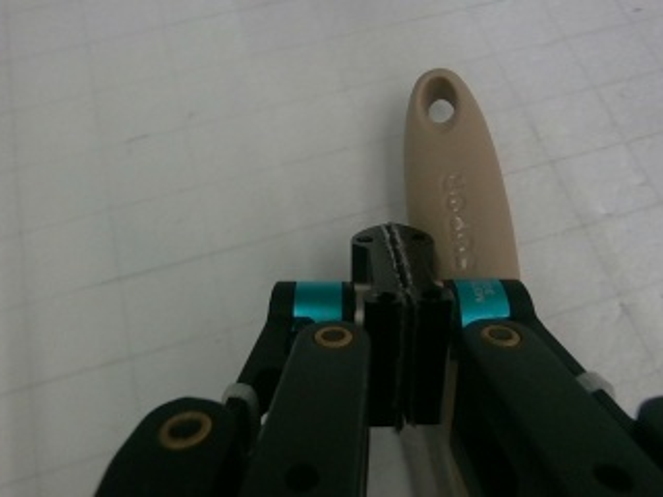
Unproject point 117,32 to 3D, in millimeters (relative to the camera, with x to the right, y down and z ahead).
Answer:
(-68, -69, 143)

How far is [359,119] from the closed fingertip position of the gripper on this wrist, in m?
0.05

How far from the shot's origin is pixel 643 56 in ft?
0.44

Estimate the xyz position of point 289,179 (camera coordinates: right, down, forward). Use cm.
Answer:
(-1.2, -1.9, 12.4)

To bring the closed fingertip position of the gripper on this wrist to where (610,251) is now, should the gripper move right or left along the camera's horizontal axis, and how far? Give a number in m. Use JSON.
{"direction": "right", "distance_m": 0.060}

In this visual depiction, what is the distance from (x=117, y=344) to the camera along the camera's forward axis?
0.11 meters

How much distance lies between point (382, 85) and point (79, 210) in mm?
92

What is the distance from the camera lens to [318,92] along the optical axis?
133mm

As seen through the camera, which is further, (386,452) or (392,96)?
(392,96)

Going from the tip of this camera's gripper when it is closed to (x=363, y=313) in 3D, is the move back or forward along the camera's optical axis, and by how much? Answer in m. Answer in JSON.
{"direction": "back", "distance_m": 0.036}

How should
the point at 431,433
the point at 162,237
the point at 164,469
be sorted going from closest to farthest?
1. the point at 164,469
2. the point at 431,433
3. the point at 162,237

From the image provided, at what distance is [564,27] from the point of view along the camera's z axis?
13.9cm

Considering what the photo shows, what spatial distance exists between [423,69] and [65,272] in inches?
4.54

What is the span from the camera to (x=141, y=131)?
0.13 metres

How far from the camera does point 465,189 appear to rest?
100mm

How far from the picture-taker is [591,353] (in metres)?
0.10

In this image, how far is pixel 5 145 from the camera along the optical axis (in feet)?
0.43

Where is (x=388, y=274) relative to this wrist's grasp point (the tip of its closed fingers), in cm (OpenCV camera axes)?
(-0.1, -0.4, -3.2)

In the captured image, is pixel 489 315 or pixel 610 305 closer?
pixel 489 315

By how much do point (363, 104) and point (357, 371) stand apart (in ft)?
0.30

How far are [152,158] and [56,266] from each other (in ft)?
0.12

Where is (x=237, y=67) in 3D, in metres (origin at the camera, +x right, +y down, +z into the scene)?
(-0.029, -0.055, 0.137)

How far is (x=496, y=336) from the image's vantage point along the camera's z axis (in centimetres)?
6.9

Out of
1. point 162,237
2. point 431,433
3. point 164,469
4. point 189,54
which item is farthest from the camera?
point 189,54

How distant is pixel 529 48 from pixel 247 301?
4.47 inches

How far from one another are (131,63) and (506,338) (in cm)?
13.3

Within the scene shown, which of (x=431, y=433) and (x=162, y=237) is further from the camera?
(x=162, y=237)
